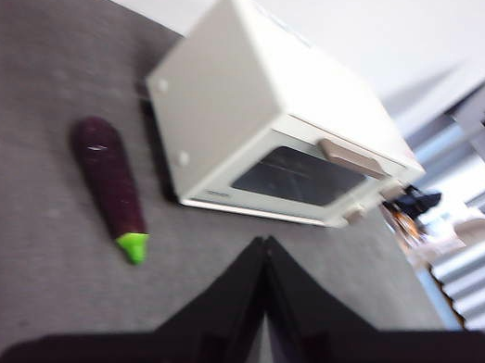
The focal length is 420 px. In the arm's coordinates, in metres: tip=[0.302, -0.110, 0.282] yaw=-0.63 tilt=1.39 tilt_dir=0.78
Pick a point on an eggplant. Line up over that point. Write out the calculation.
Eggplant: at (109, 179)
Where the gripper would land: below the image
Error right in the image ≈ -0.011 m
Error up in the image ≈ 0.254 m
Image right, in the arm's axes = (cos(yaw), sin(yaw)) = (cos(-0.63), sin(-0.63)) = (0.808, -0.589)
Image up, in the arm's axes = (-sin(yaw), cos(yaw)) = (0.589, 0.808)
Move = error right * image right + error up * image up = -0.011 * (0.808, -0.589) + 0.254 * (0.589, 0.808) = (0.141, 0.212) m
Target = tip + move = (0.302, -0.110) + (0.141, 0.212) = (0.443, 0.102) m
Length of the move = sqrt(0.141^2 + 0.212^2) = 0.255 m
Lined up before the move (within 0.02 m)? 0.255 >= 0.02, so no
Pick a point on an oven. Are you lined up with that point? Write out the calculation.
Oven: at (238, 99)
Where the gripper would land: below the image
Error right in the image ≈ 0.047 m
Error up in the image ≈ 0.321 m
Image right, in the arm's axes = (cos(yaw), sin(yaw)) = (cos(-0.63), sin(-0.63)) = (0.808, -0.589)
Image up, in the arm's axes = (-sin(yaw), cos(yaw)) = (0.589, 0.808)
Move = error right * image right + error up * image up = 0.047 * (0.808, -0.589) + 0.321 * (0.589, 0.808) = (0.227, 0.232) m
Target = tip + move = (0.302, -0.110) + (0.227, 0.232) = (0.529, 0.122) m
Length of the move = sqrt(0.227^2 + 0.232^2) = 0.325 m
Lined up (within 0.02 m)? 0.325 >= 0.02, so no
